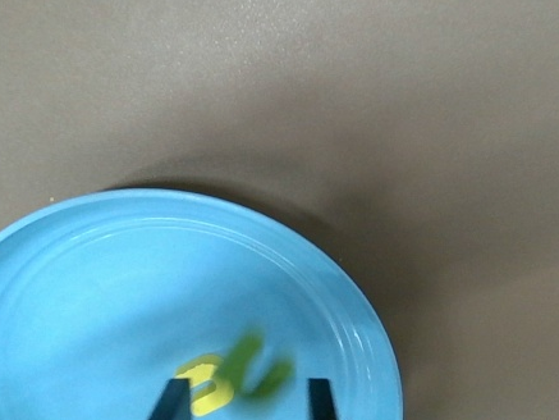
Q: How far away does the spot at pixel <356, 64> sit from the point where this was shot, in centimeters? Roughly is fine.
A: 19
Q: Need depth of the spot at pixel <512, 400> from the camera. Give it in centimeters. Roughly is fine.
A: 23
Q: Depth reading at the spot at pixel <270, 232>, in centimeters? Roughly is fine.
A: 19
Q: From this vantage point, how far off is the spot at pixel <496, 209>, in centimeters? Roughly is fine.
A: 20
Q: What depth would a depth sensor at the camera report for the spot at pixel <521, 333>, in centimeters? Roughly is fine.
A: 22
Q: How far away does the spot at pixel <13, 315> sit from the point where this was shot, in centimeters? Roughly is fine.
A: 21
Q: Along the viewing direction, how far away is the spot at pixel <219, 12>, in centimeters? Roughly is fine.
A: 19
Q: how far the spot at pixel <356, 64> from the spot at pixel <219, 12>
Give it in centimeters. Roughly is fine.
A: 6
